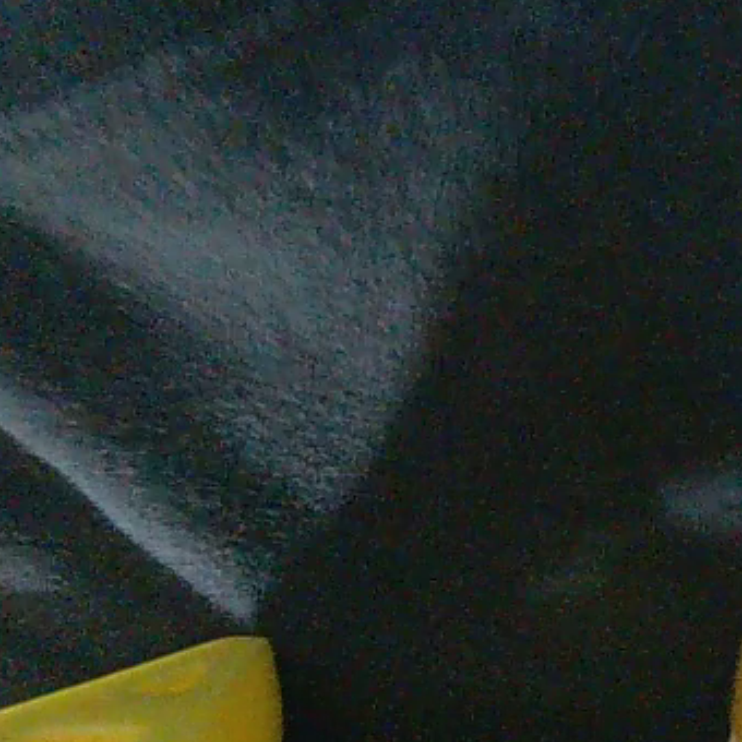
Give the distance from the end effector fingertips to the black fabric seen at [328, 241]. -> approx 0.058 m
